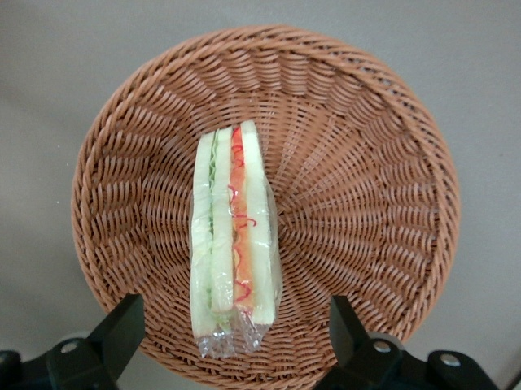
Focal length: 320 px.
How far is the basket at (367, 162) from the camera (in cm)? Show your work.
Physical size ≈ 28.8 cm
Opposite edges: (93, 291), (434, 122)
Apparent size = √((434 - 93)² + (291 - 122)²) = 381 px
Depth = focal length · physical size / apparent size = 320 · 28.8 / 381 = 24.2 cm
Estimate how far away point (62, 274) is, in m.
0.32
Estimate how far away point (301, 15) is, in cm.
25.3
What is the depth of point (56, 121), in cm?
27.9
